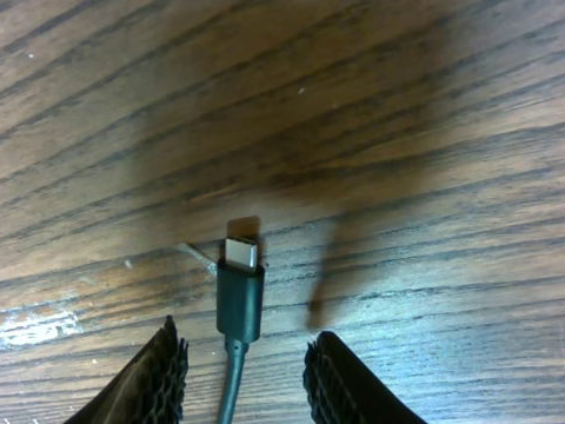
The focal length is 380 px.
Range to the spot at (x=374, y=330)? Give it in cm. Approximately 10.5 centimetres.
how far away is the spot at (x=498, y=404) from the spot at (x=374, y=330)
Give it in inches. Approximately 1.8 inches.
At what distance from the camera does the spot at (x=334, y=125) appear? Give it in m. Approximately 0.081 metres.
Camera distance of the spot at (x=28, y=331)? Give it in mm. Approximately 116 millimetres.
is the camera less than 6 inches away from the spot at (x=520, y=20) Yep.
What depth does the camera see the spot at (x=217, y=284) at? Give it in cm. Approximately 9.7 centimetres.
